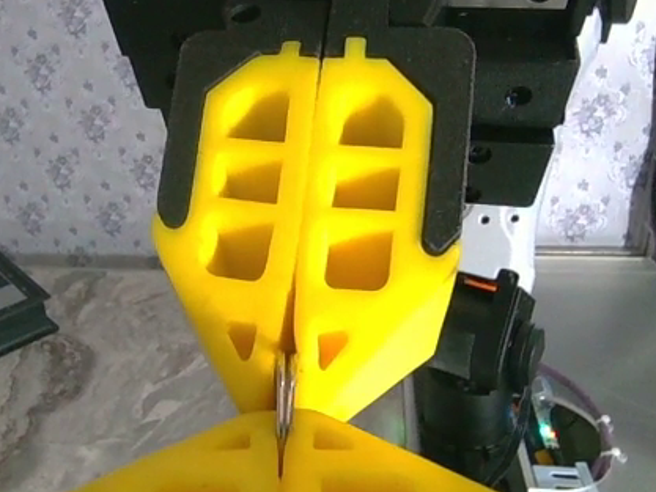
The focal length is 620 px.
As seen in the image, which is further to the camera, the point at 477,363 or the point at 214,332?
the point at 477,363

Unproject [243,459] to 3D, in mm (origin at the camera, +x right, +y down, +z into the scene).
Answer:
(-11, 26, 76)

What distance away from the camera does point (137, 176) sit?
763 mm

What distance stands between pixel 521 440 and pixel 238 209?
1.399 feet

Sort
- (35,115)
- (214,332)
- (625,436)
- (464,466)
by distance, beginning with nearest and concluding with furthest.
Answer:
(214,332) < (464,466) < (625,436) < (35,115)

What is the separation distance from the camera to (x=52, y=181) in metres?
0.775

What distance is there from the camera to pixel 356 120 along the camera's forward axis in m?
0.109

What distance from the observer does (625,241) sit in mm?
754

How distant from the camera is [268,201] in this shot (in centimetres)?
10.8

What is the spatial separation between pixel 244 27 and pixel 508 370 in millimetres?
345

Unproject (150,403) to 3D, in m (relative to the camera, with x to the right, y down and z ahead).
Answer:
(-0.154, 0.136, 0.528)

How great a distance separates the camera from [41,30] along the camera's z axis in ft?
2.246

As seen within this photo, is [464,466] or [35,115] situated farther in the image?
[35,115]

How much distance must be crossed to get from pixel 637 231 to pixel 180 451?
2.510 feet

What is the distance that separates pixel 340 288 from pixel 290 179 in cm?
2.0

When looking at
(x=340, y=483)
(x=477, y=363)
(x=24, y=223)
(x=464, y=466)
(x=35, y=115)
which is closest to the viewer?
(x=340, y=483)

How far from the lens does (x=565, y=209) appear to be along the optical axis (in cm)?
74.5

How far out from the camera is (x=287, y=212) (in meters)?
0.100

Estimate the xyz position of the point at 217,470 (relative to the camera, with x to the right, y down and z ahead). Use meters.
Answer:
(-0.013, 0.026, 0.073)

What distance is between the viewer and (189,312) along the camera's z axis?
0.098 metres

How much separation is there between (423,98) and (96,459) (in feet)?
1.503

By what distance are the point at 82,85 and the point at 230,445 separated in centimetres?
72.7
